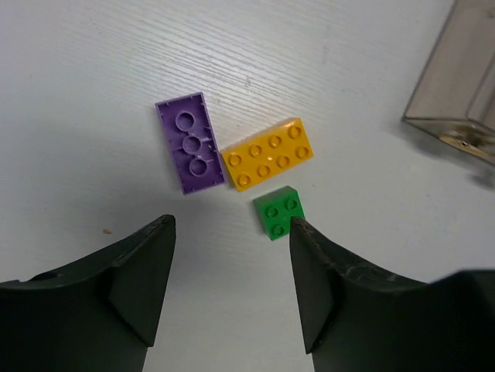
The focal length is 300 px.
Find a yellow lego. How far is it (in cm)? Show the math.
Location: (281, 147)
Opposite edges: (229, 172), (306, 135)
Span in the image = √((306 - 229)² + (172 - 135)²) = 85 px
Real span ≈ 6.3 cm
Depth = focal length × real span / span in the image = 300 × 6.3 / 85 = 22.2 cm
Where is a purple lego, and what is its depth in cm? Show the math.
Location: (184, 118)
Opposite edges: (178, 98), (203, 188)
Span in the image = √((203 - 178)² + (188 - 98)²) = 93 px
Real span ≈ 6.3 cm
Depth = focal length × real span / span in the image = 300 × 6.3 / 93 = 20.3 cm
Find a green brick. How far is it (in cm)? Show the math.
Location: (275, 207)
Opposite edges: (261, 220), (301, 204)
Span in the image = √((301 - 261)² + (220 - 204)²) = 43 px
Real span ≈ 3.3 cm
Depth = focal length × real span / span in the image = 300 × 3.3 / 43 = 23.0 cm
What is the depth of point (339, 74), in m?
0.239
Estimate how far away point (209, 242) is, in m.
0.246
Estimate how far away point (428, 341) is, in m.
0.044
